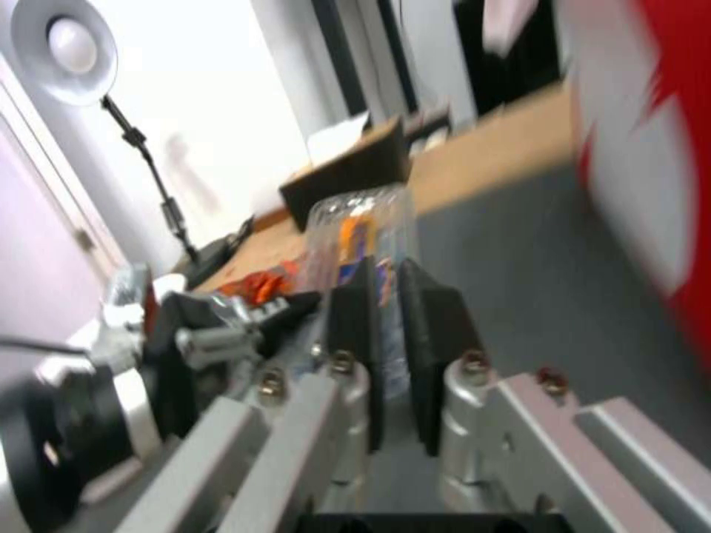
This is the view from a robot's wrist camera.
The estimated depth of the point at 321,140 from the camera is 86.9 cm.
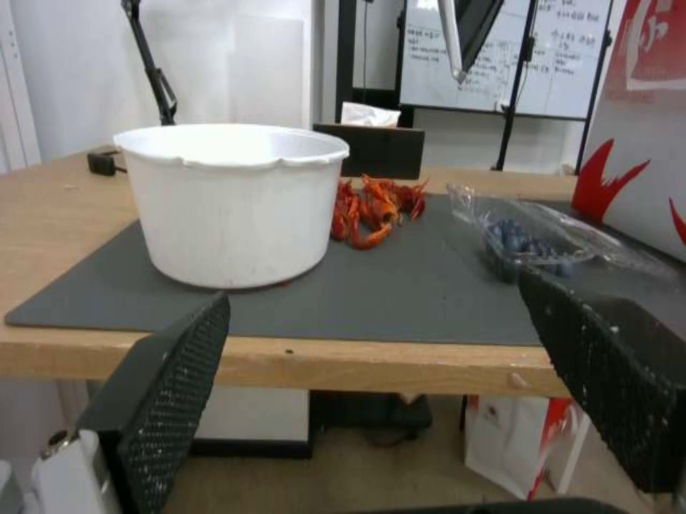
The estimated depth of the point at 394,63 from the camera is 254.1 cm.
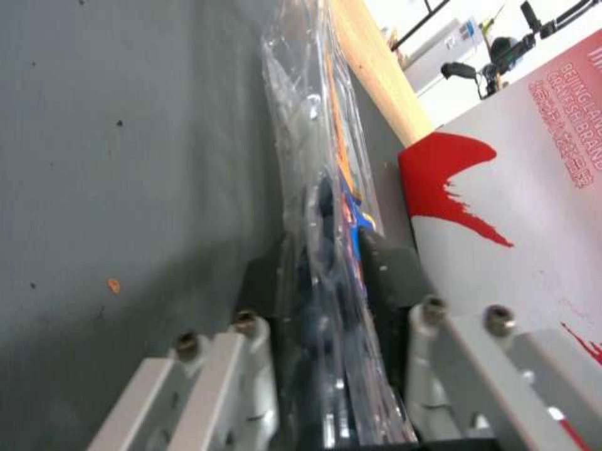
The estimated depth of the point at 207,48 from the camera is 16.2 cm.
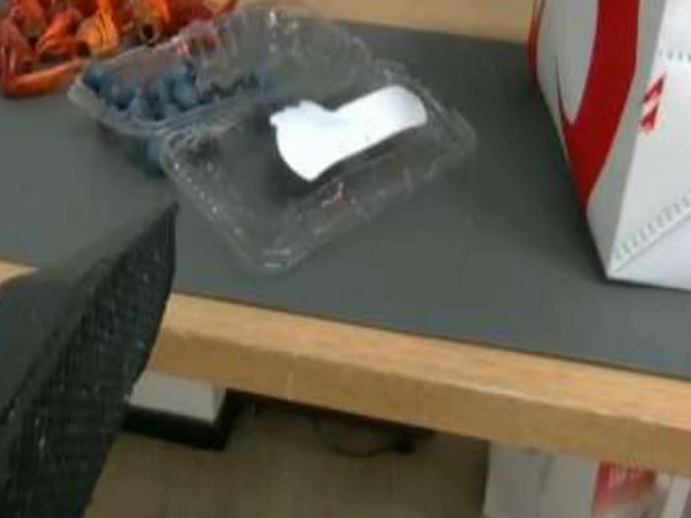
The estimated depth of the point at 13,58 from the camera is 49.6 cm.
